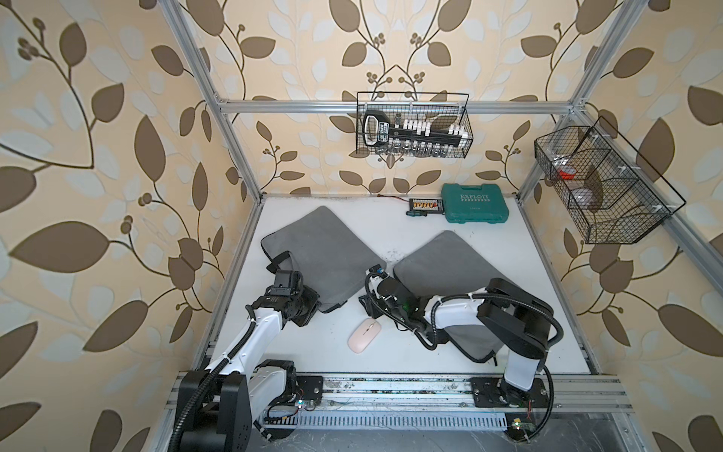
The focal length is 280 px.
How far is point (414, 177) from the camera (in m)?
1.200
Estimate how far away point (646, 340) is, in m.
0.706
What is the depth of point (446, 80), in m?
0.881
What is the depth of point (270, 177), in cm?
121.0
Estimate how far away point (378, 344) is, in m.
0.839
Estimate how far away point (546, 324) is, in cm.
48.7
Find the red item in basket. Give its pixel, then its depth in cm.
(566, 172), 82.1 cm
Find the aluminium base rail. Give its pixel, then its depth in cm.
(359, 394), 76.3 cm
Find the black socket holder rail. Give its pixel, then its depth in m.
(377, 131), 0.868 m
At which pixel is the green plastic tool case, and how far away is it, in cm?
(486, 203), 114.3 cm
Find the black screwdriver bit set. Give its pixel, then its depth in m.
(418, 207), 1.174 m
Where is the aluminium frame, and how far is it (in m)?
(713, 269), 0.535 m
